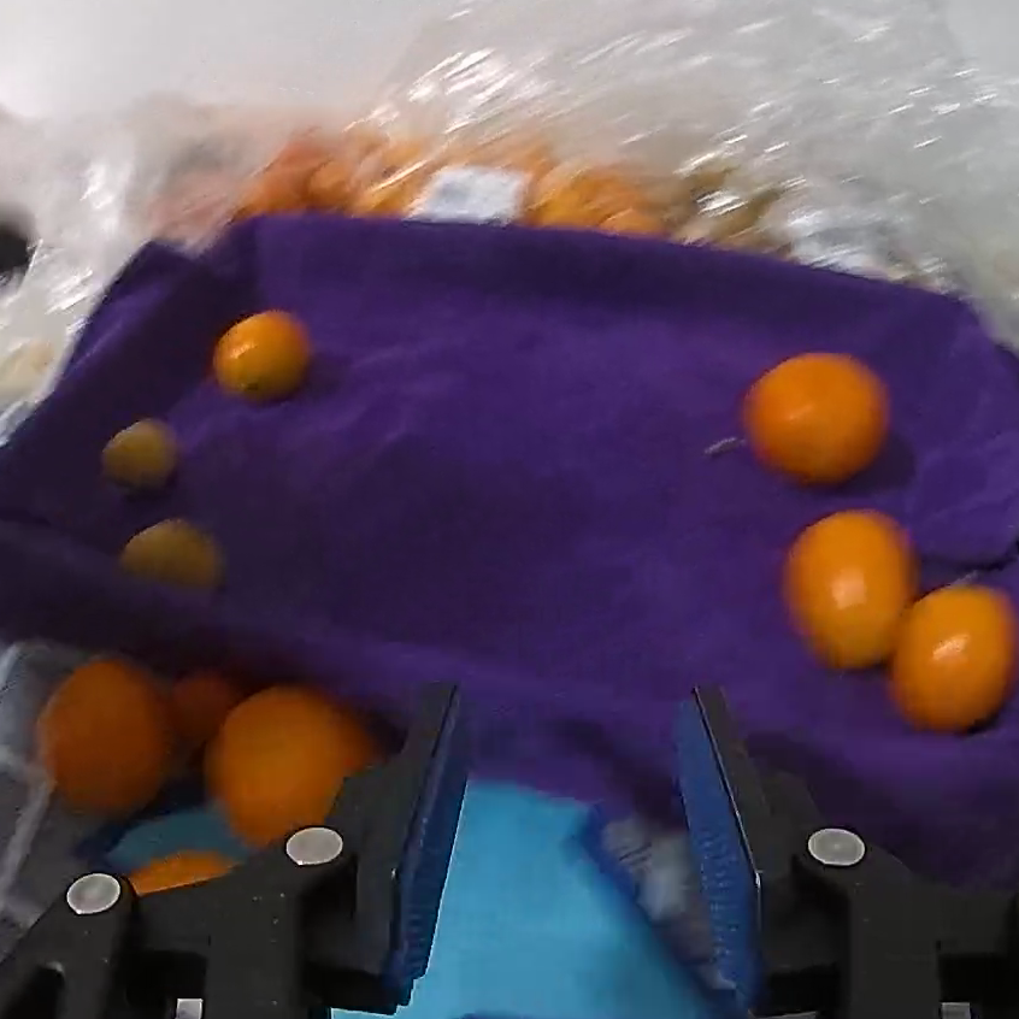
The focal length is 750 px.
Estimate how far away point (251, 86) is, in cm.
41.9
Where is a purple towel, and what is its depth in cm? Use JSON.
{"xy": [498, 494], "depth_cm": 22.7}
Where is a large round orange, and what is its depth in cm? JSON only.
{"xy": [853, 564], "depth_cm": 17.4}
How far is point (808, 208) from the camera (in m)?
0.293
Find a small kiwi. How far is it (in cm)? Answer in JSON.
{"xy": [143, 455], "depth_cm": 21.8}
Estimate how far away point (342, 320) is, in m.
0.297
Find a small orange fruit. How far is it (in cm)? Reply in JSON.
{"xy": [812, 412], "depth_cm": 21.0}
